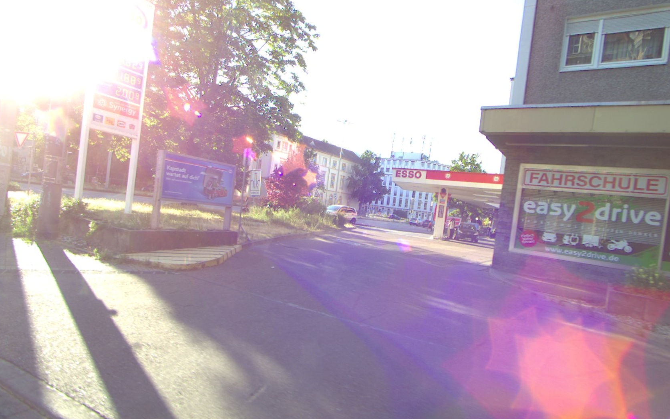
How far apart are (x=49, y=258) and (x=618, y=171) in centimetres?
1222

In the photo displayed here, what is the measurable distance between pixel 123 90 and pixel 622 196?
594 inches

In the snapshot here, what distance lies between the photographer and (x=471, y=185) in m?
24.8

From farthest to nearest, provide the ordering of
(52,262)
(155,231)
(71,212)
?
1. (71,212)
2. (155,231)
3. (52,262)

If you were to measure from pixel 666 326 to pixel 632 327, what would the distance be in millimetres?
796

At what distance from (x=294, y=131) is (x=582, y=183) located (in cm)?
1381

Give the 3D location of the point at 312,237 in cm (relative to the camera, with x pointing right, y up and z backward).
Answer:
(-89, -111, -1595)

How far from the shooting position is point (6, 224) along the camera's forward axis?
333 inches

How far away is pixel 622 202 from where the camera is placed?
993 cm

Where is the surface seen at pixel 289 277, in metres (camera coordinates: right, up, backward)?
(-0.79, -1.13, -6.80)

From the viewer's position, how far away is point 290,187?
23.5 metres

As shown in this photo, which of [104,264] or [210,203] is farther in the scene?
[210,203]

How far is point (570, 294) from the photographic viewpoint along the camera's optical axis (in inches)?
328

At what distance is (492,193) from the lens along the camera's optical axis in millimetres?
27644

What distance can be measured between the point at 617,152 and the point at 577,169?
36.1 inches

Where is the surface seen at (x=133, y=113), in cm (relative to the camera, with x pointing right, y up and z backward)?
(-688, 314, -1365)

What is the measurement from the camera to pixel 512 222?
36.3ft

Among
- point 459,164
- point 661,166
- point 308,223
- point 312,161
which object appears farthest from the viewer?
point 312,161

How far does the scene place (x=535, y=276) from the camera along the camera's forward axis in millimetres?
10639

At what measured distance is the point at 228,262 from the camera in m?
7.46

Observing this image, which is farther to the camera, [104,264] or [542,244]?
[542,244]

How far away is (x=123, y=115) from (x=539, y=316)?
529 inches

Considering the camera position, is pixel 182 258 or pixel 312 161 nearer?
pixel 182 258
